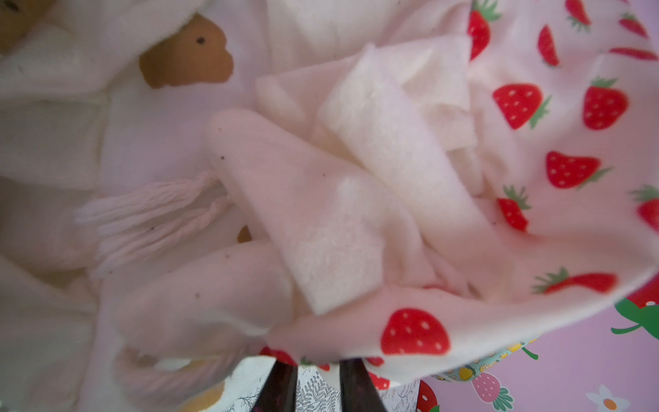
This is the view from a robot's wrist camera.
In camera coordinates, the white tassel seen at (142, 214) has a depth of 8 centimeters.
The fabric seen at (570, 125) has a depth from the camera of 9 centimeters.
The fabric seen at (570, 125) lies at a distance from the surface at (531, 16) of about 4 centimeters.
The surface at (588, 141) is at a depth of 9 centimeters.
The distance of the surface at (346, 389) from the white tassel seen at (142, 214) is about 9 centimeters.
The surface at (346, 389) has a depth from the camera of 6 centimeters.
From the viewpoint of this photo, the surface at (105, 257) is 8 centimeters away.
A string stretched from the surface at (588, 141) to the surface at (338, 132) would measure 10 centimeters.
